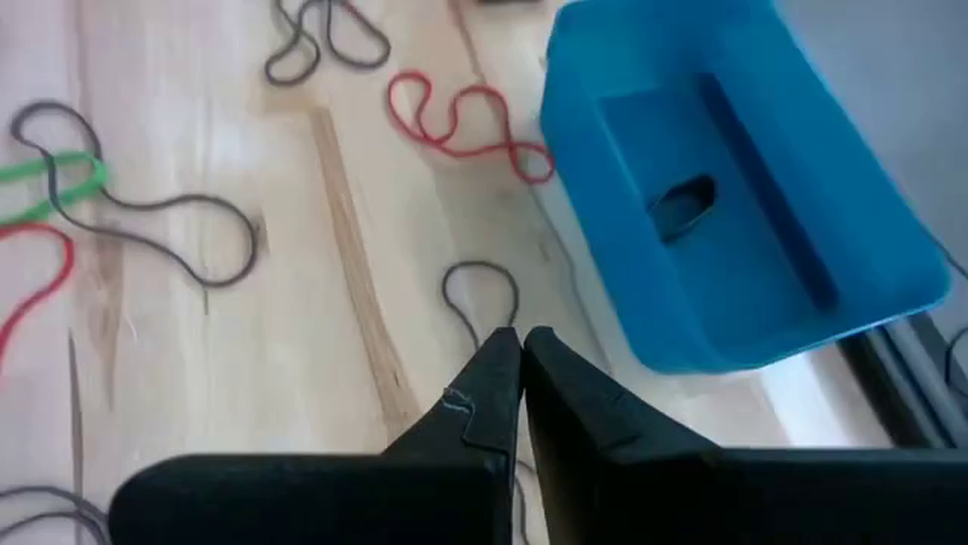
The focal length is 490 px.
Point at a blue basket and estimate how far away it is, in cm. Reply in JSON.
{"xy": [682, 203], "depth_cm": 26.4}
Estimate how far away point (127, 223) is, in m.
0.233
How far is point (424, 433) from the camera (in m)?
0.062
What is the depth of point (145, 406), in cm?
20.5
